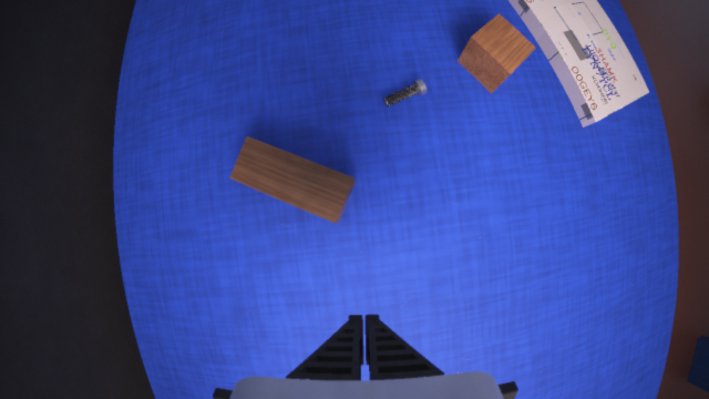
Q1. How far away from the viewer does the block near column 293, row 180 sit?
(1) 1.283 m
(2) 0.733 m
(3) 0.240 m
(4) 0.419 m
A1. (3) 0.240 m

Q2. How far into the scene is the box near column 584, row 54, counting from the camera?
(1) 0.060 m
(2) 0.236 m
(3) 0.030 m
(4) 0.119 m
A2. (2) 0.236 m

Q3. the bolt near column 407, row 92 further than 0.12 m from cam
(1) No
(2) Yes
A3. (2) Yes

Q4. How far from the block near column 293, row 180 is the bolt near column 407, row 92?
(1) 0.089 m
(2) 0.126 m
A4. (2) 0.126 m

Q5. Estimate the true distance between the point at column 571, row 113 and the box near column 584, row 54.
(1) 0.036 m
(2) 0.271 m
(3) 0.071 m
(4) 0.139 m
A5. (3) 0.071 m

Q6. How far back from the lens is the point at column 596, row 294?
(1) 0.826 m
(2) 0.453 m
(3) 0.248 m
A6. (3) 0.248 m

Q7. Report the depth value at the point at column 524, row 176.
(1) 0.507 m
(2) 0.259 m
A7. (2) 0.259 m

